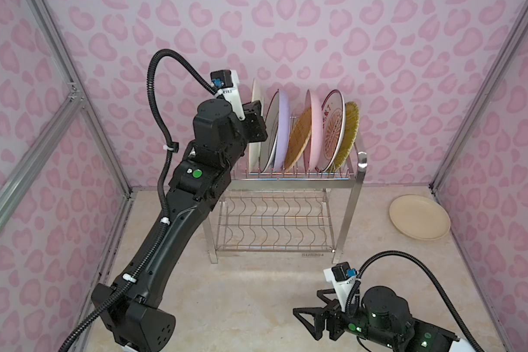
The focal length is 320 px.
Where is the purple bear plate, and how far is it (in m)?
(284, 118), 0.699 m
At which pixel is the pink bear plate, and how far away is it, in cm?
(311, 162), 74.4 cm
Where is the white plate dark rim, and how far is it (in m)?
(271, 163), 0.740 m
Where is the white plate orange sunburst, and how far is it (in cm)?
(332, 112), 82.3 cm
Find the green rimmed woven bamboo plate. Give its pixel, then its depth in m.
(352, 125), 0.726 m
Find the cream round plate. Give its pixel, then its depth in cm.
(420, 218), 116.5 cm
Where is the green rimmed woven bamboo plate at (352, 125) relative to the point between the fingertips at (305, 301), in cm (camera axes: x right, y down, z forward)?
10.5, -39.7, -0.8
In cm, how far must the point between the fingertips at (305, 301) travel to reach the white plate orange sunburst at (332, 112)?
47.2
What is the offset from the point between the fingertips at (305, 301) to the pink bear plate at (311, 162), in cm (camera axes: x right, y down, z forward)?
1.4, -31.7, 0.9
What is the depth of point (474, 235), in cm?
106.1
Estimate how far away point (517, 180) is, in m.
0.89
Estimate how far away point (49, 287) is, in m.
0.84
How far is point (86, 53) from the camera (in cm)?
88.3
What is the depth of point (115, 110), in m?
1.02
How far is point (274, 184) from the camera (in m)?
0.75
